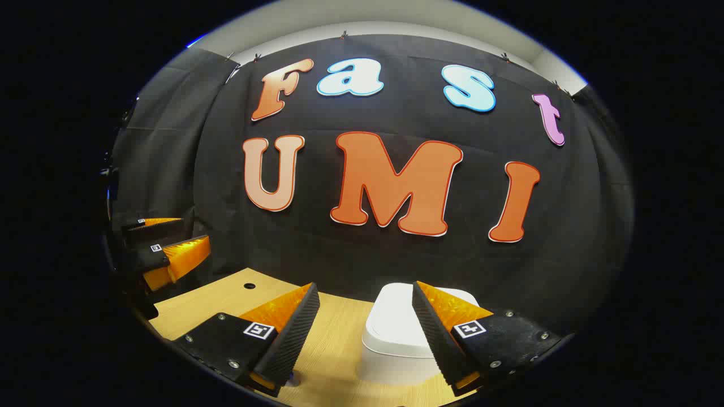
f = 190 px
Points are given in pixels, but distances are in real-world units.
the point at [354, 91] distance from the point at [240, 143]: 549 millimetres
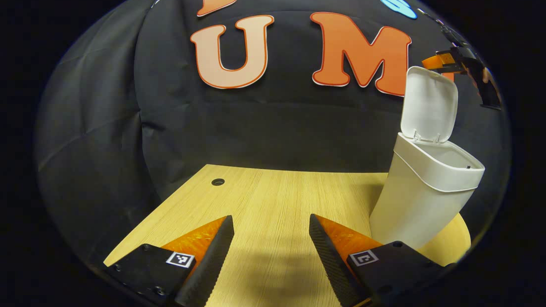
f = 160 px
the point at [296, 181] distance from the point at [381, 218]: 349 millimetres
